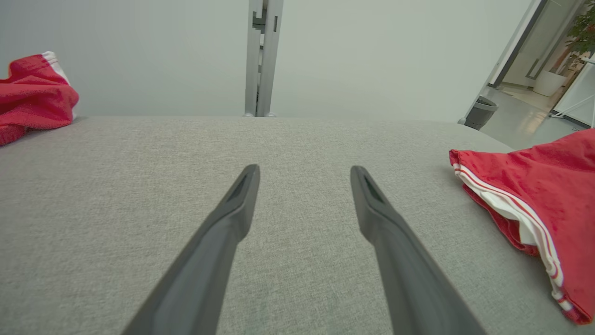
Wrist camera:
Report the point-to-point distance between the spot at (329, 41) and the garment at (534, 195). No need to be exact.
Answer: 564 millimeters.
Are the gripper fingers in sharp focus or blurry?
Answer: Somewhat blurry
Give the depth of the garment at (534, 195) relative to the camera. No need to be exact.
Answer: 251 millimeters.
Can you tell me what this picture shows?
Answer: Two gripper fingers reach over a grey fabric-like surface with red cloth items at its left and right sides, with a pale wall or partition behind.
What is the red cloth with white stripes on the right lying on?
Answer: The grey surface
